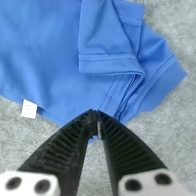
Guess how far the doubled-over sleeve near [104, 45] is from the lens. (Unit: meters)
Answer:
It's roughly 0.178 meters from the lens.
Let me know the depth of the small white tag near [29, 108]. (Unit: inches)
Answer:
8.2 inches or so.
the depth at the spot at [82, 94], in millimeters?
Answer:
It's 201 millimeters away.
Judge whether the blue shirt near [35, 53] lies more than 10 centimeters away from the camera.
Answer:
Yes
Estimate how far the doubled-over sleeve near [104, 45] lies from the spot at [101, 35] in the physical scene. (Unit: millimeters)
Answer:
I'd say 9 millimeters.
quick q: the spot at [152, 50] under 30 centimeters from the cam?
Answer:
Yes
